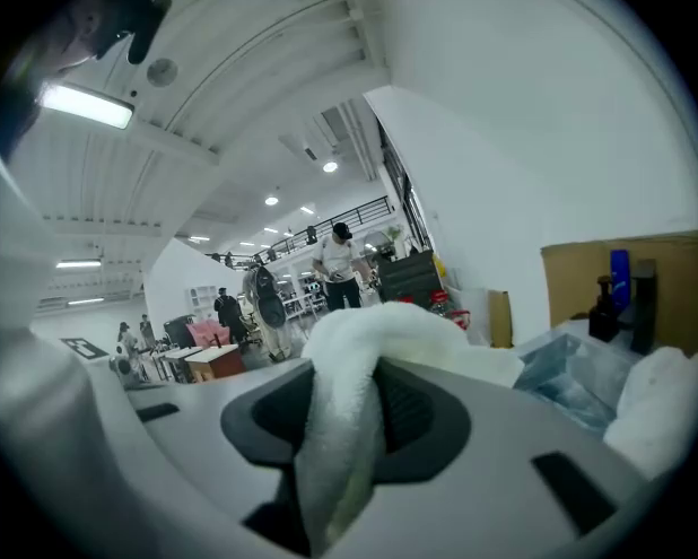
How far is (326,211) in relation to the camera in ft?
21.999

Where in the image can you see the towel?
(368, 339)

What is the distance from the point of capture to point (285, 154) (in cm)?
437.0

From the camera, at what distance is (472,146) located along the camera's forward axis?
2.013 feet

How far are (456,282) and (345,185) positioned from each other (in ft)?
19.459

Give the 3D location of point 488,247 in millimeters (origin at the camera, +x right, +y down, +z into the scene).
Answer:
(864, -189, 877)

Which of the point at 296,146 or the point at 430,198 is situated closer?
the point at 430,198

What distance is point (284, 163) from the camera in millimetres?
4727

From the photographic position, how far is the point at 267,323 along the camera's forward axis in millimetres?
1995

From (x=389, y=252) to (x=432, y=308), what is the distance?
1.381 metres

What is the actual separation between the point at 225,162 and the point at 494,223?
2.422 metres

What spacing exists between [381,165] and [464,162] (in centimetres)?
584.5

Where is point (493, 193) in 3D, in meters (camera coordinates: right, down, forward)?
(0.718, -0.418, 0.642)

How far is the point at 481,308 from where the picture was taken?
38.71 inches

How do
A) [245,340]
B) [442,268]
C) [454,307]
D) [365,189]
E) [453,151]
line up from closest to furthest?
[453,151] → [454,307] → [442,268] → [245,340] → [365,189]

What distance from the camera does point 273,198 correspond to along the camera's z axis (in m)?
6.074

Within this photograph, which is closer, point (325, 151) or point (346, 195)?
point (325, 151)

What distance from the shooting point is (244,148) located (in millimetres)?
1303
